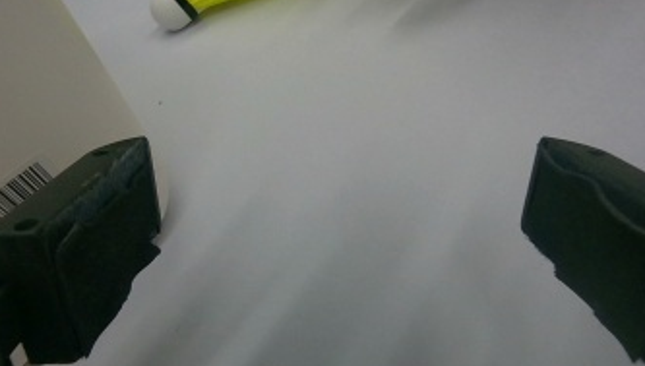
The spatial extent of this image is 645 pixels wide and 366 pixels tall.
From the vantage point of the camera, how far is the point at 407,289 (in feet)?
0.441

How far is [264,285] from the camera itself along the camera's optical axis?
0.474ft

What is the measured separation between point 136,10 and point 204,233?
0.233 metres

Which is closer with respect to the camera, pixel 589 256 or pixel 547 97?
pixel 589 256

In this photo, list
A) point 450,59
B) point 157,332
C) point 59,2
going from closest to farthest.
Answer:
point 59,2 → point 157,332 → point 450,59

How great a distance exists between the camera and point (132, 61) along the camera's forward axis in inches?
10.38

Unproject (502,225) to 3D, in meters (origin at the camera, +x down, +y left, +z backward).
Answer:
(0.014, -0.060, -0.143)

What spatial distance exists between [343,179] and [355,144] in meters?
0.019

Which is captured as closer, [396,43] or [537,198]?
[537,198]

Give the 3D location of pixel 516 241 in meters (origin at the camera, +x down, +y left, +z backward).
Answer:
(0.019, -0.063, -0.138)

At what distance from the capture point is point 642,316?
6.9cm

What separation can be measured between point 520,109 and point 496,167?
3.4 centimetres

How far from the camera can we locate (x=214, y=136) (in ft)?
0.657

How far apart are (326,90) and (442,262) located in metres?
0.106

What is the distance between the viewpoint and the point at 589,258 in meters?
0.078

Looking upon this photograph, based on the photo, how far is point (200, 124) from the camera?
0.208 metres

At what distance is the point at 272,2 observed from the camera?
27.8cm

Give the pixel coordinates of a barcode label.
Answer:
[0, 204]
